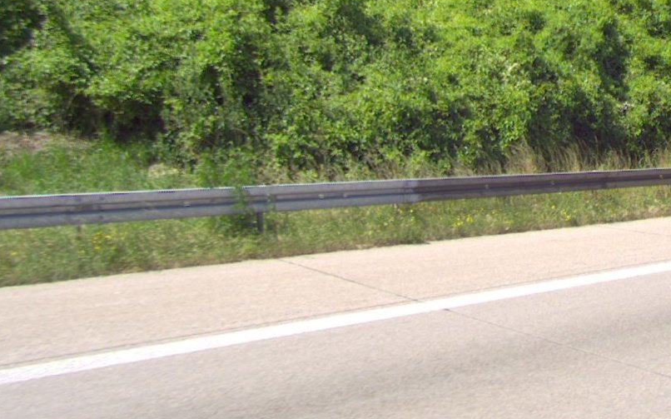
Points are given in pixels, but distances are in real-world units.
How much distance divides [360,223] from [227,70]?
172 inches

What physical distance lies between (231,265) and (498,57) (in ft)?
30.8

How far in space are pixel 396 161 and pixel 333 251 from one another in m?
4.39

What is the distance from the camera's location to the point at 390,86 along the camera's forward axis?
14440mm

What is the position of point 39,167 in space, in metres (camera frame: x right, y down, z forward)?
(-4.18, -0.64, 13.00)

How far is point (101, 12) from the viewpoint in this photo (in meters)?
17.6

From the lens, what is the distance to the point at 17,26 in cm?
1656

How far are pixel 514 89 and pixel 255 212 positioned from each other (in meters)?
7.30

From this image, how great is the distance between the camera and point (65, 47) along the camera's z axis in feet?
47.2

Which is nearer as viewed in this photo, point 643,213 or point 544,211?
point 544,211

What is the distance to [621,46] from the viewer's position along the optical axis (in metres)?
20.5

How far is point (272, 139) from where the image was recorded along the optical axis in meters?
13.5

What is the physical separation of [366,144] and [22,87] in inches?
246

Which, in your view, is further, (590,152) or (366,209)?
(590,152)

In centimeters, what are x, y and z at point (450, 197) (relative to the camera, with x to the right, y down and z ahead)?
(161, -16, 1144)

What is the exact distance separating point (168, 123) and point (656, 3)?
16.1 metres

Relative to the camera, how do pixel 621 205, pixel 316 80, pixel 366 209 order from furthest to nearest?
pixel 316 80 > pixel 621 205 > pixel 366 209

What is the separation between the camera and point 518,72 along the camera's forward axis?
1625 cm

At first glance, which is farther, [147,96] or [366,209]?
[147,96]

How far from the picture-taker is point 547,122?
1589 centimetres

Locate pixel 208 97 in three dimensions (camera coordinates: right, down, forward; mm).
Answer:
(-2034, -1792, 14154)

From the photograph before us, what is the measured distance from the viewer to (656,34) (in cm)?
2336

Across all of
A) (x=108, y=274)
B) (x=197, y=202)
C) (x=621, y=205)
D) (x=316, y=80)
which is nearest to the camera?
(x=108, y=274)
